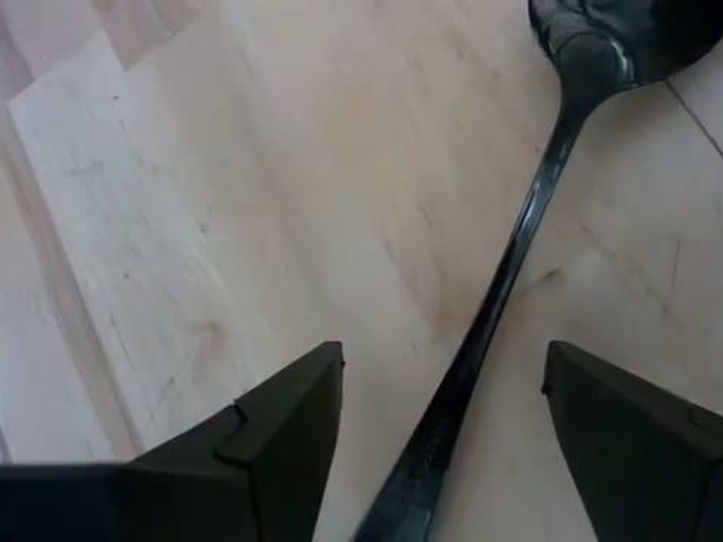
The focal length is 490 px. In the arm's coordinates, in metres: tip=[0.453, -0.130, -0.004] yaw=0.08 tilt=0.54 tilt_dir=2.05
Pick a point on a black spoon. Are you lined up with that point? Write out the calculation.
Black spoon: at (512, 256)
Where the gripper would land: (452, 359)
Error right in the image ~ 0.015 m
Error up in the image ~ 0.024 m
Image right, in the arm's axes = (cos(yaw), sin(yaw)) = (cos(0.08), sin(0.08)) = (0.997, 0.080)
Image up, in the arm's axes = (-sin(yaw), cos(yaw)) = (-0.080, 0.997)
Move = error right * image right + error up * image up = 0.015 * (0.997, 0.080) + 0.024 * (-0.080, 0.997) = (0.013, 0.025) m
New position = tip + move = (0.453, -0.130) + (0.013, 0.025) = (0.466, -0.105) m
Distance to move = sqrt(0.013**2 + 0.025**2) = 0.028 m
Lined up (within 0.02 m)? 0.028 >= 0.02, so no
